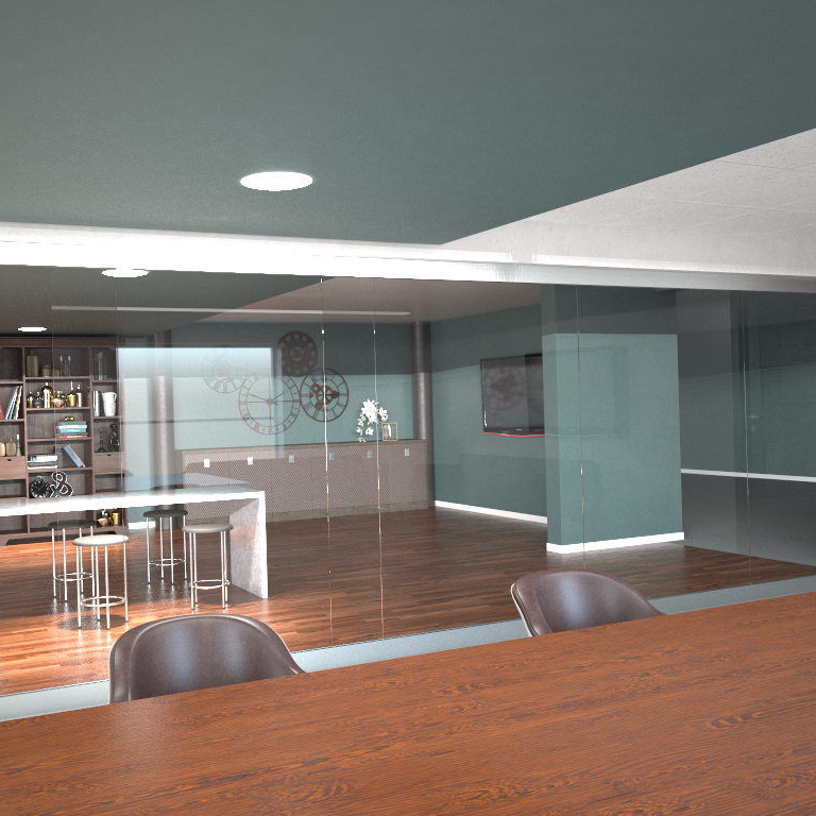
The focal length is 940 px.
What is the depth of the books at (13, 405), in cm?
921.8
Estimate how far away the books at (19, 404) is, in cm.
923.3
